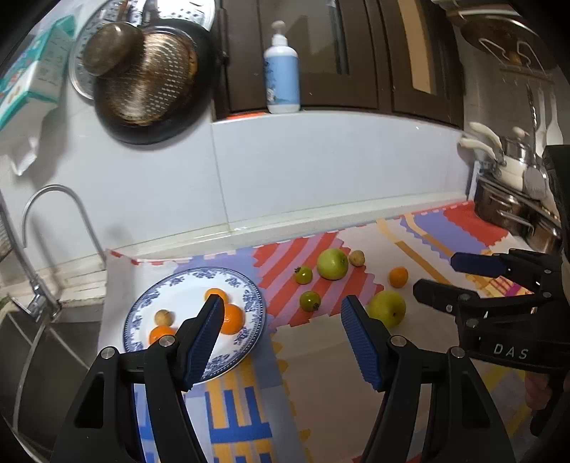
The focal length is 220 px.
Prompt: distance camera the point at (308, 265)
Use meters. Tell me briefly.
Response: The range from the camera to the point at (308, 265) is 0.375 meters.

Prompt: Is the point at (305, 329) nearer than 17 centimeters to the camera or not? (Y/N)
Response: N

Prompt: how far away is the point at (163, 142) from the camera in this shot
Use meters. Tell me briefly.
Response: Measured from the camera, the point at (163, 142) is 0.298 meters away.

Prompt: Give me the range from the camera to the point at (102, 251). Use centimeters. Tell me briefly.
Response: The point at (102, 251) is at a depth of 26.7 centimeters.

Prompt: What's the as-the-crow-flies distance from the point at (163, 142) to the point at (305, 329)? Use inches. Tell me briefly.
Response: The straight-line distance between the point at (163, 142) and the point at (305, 329) is 14.1 inches.

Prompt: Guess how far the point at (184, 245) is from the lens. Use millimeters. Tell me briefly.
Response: The point at (184, 245) appears at a camera distance of 386 millimeters.

